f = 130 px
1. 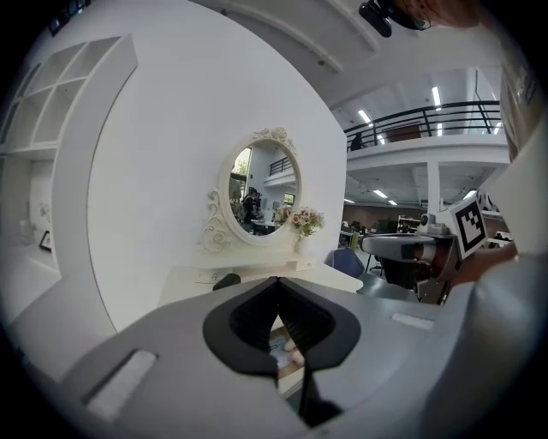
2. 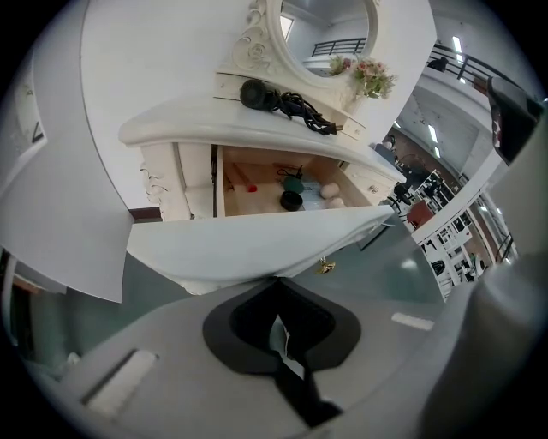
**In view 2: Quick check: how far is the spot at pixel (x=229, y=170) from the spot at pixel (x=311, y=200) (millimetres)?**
~211 millimetres

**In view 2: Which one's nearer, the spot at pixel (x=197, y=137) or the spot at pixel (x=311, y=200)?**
the spot at pixel (x=197, y=137)

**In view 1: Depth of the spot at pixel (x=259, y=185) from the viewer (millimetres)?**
~722 millimetres

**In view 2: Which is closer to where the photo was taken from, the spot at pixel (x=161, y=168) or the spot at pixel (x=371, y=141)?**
the spot at pixel (x=161, y=168)

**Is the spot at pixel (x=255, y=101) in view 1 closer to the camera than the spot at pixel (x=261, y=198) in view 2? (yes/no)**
no

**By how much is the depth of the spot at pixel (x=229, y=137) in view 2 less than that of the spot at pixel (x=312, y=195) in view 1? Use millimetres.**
743 millimetres

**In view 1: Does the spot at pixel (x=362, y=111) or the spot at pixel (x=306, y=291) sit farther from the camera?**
the spot at pixel (x=362, y=111)

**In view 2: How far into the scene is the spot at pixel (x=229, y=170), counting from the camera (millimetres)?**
~291 millimetres

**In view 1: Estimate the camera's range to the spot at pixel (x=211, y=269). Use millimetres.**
~489 millimetres

